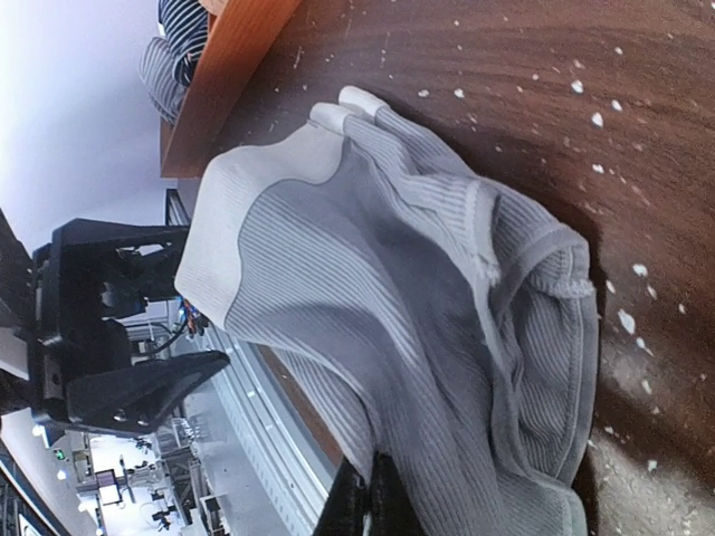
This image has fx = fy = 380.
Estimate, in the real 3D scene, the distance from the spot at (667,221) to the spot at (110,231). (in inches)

9.3 inches

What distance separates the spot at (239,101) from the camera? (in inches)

12.3 inches

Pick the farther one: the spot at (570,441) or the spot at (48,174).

the spot at (48,174)

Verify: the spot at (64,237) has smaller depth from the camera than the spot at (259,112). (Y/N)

Y

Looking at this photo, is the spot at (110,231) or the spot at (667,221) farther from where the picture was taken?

the spot at (110,231)

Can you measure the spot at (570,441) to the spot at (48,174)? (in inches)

28.9 inches

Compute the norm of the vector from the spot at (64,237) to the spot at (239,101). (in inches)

8.2 inches

